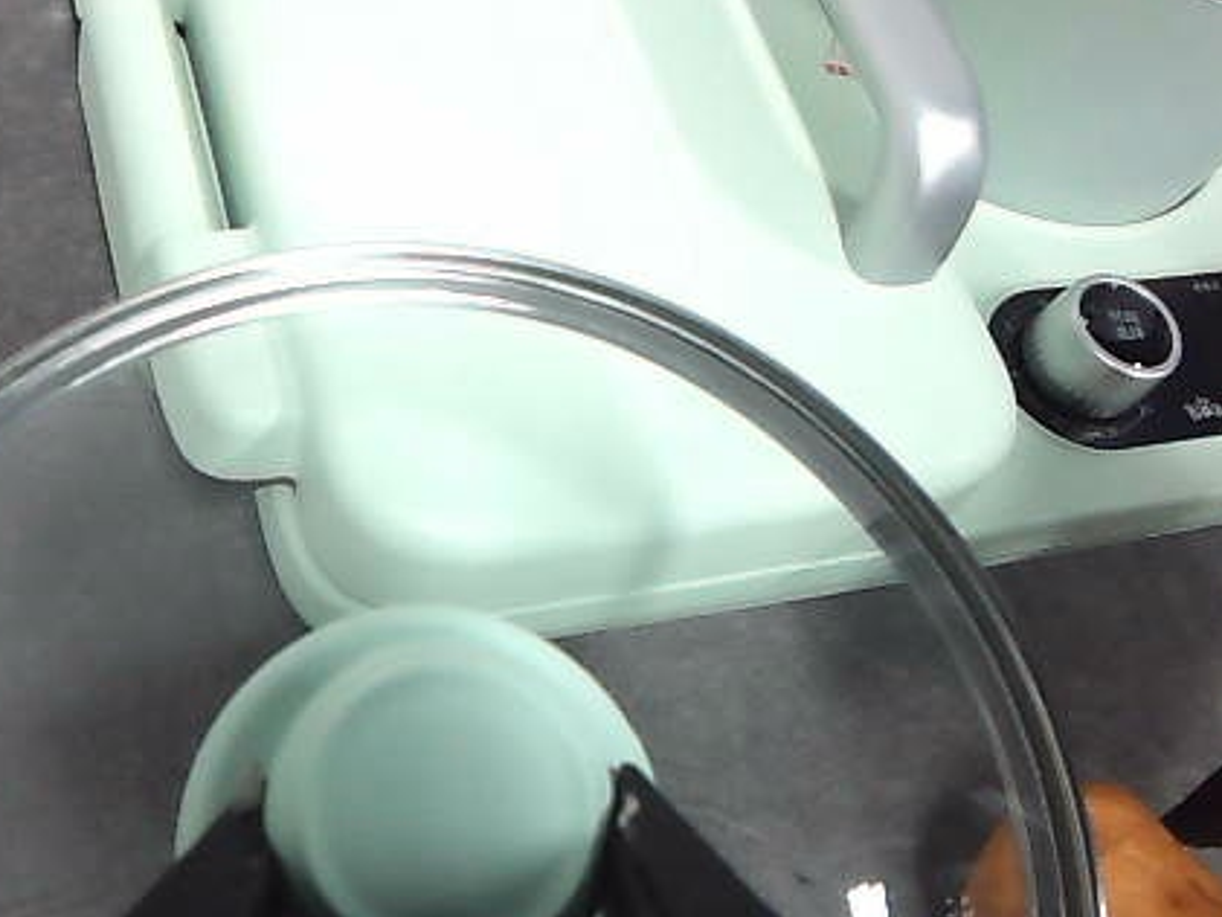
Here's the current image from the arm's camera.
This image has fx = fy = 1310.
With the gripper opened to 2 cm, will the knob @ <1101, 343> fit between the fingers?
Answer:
no
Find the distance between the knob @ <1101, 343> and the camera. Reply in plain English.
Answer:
33.4 cm.
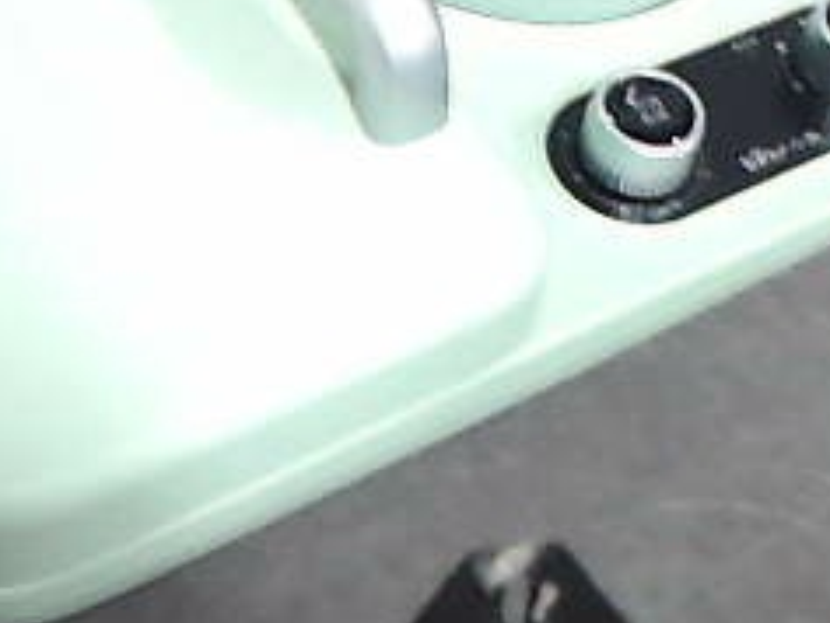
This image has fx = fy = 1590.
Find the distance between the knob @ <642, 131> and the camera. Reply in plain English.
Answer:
43.8 cm.
